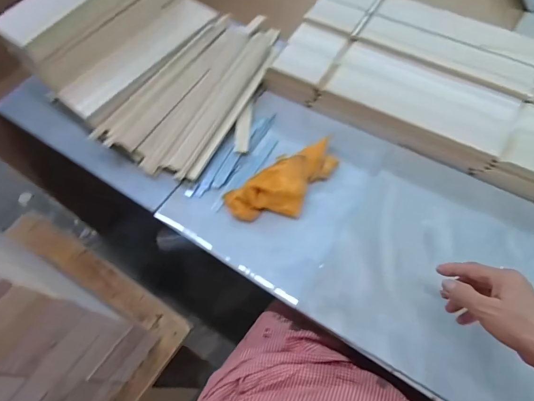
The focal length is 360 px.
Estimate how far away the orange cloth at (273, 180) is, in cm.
53.6
